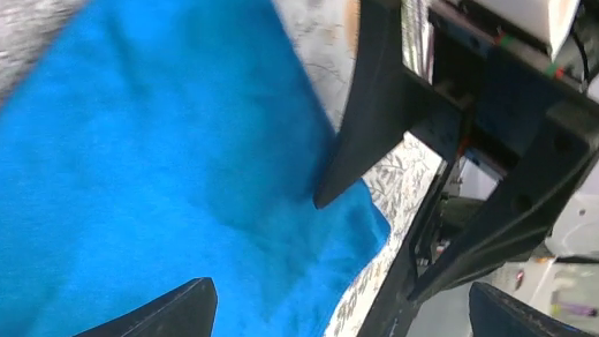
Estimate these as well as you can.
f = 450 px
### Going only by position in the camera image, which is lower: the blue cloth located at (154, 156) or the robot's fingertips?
the robot's fingertips

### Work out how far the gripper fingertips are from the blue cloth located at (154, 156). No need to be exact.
10 centimeters

